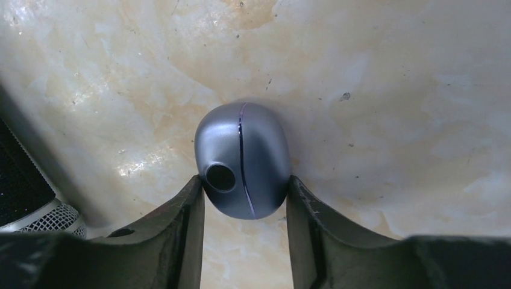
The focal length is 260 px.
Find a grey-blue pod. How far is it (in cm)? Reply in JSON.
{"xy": [241, 150], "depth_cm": 11.9}
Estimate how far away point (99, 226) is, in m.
0.215
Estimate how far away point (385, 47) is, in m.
0.111
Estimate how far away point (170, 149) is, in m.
0.162
